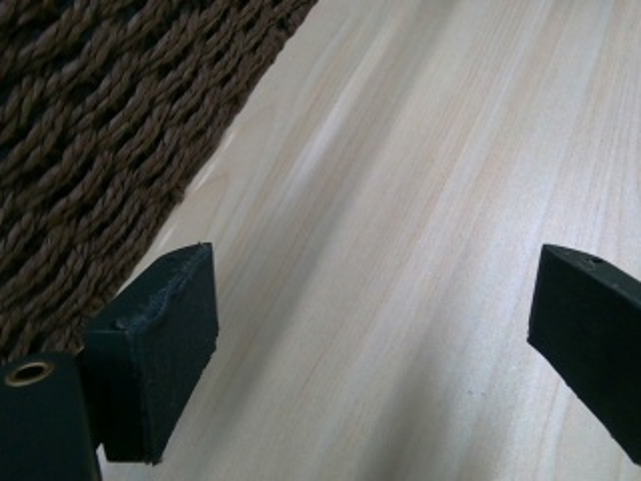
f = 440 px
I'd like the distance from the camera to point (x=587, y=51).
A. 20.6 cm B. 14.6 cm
A
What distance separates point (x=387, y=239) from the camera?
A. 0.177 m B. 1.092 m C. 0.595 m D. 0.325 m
A
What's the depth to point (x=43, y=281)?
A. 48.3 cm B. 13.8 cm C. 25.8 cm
B
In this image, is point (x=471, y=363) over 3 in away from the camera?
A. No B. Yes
B
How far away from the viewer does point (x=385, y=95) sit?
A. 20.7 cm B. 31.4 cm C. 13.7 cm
A
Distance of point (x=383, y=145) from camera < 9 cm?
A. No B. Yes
A
